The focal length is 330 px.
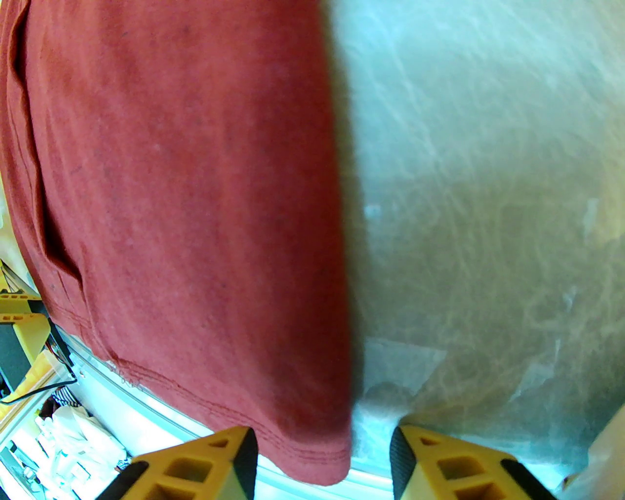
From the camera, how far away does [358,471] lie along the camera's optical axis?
0.374 feet

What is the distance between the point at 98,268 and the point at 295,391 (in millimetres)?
89

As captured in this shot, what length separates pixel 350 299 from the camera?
6.9 cm

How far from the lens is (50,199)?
109 mm

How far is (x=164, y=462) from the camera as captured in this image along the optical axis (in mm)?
61

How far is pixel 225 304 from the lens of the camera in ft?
0.263

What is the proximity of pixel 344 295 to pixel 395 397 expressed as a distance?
33mm

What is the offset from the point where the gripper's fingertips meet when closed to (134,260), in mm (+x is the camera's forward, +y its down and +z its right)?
(3, -51, -59)

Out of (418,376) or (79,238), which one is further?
(79,238)

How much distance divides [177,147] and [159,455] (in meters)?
0.074

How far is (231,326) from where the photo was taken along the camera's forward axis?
0.083 metres

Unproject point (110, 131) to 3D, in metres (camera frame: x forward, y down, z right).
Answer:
(0.070, -0.037, -0.056)

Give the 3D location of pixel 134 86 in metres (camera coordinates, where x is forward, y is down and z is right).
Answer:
(0.061, -0.044, -0.044)

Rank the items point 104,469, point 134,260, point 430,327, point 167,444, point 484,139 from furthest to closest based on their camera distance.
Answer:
point 104,469, point 167,444, point 134,260, point 430,327, point 484,139

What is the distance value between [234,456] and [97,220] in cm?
8.6

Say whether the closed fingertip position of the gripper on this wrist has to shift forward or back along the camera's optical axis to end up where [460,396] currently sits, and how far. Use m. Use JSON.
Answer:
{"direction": "back", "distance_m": 0.021}

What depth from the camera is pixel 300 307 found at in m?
0.069

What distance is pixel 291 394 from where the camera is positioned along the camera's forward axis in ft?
0.270

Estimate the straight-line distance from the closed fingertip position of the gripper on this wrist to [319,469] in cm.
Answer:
2.2

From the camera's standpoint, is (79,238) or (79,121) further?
(79,238)

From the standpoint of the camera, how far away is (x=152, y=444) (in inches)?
11.21

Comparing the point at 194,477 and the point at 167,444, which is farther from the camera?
the point at 167,444

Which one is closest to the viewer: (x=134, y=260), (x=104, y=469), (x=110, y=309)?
(x=134, y=260)

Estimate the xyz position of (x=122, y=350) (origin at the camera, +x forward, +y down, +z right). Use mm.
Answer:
(133, 40, -91)

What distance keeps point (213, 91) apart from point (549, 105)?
0.196ft

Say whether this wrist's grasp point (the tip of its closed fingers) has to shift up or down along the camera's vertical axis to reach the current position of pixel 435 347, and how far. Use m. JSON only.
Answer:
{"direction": "up", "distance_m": 0.032}

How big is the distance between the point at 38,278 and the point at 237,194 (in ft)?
0.756
